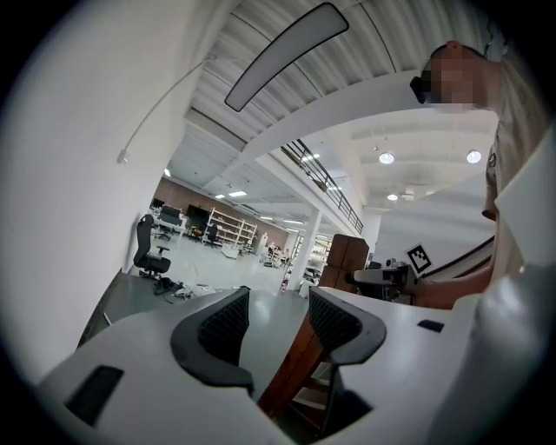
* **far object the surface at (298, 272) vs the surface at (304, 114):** The surface at (298, 272)
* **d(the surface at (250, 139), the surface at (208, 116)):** 0.8 m
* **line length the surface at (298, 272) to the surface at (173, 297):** 2.9 m
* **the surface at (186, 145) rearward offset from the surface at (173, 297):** 1.3 m
